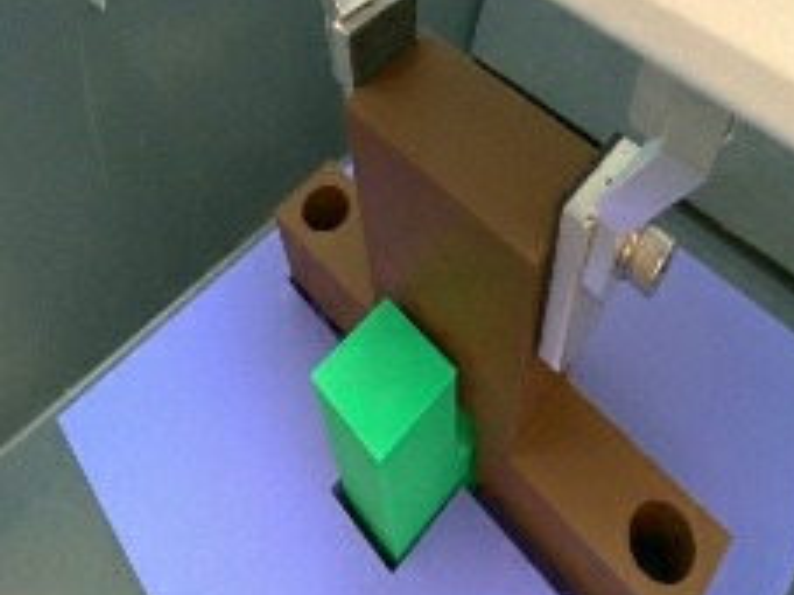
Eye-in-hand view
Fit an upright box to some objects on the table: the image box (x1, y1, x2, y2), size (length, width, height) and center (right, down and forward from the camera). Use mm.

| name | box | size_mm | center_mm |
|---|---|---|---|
| green block | [311, 301, 476, 564] | [36, 33, 53] | [0, 39, 175] |

